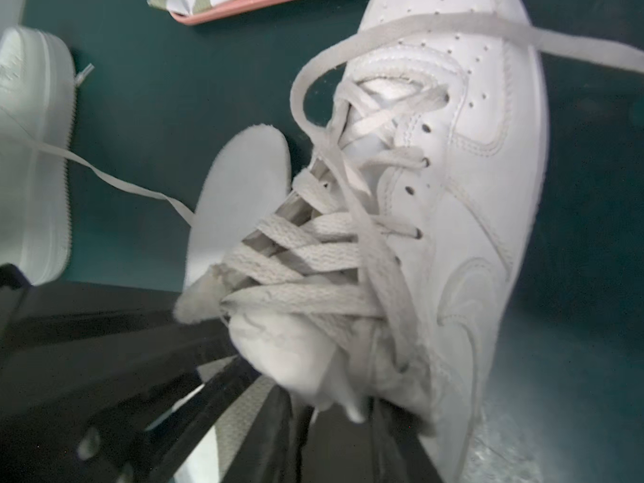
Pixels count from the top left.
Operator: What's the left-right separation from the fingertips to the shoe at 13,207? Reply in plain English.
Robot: 34.5 centimeters left or so.
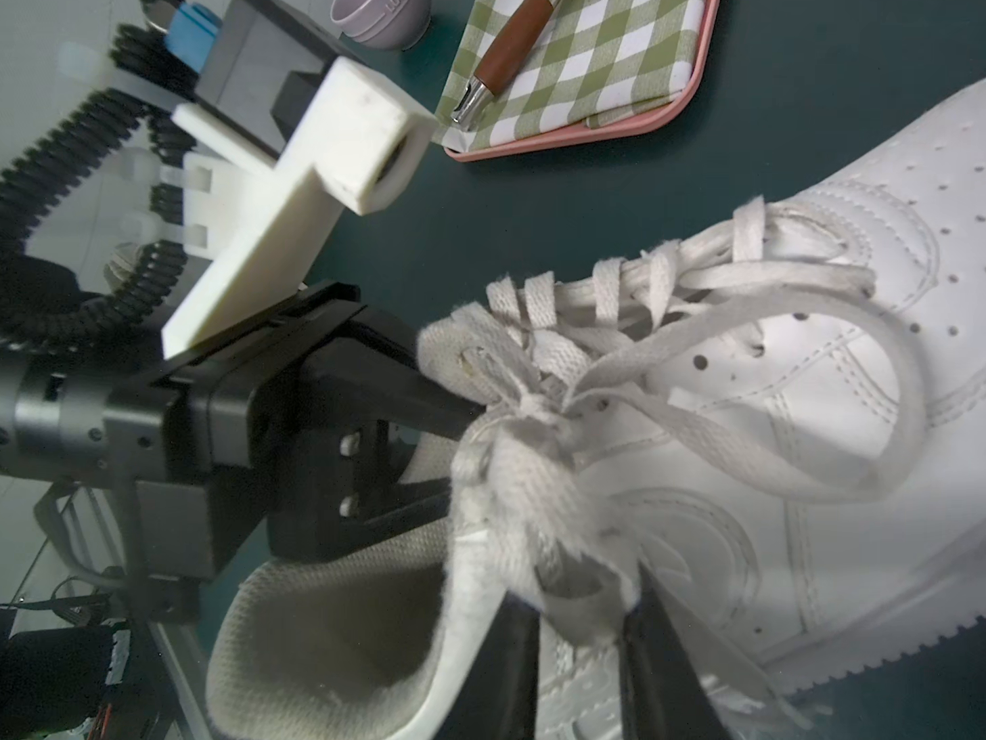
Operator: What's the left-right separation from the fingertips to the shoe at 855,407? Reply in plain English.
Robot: 7.5 centimeters right or so.
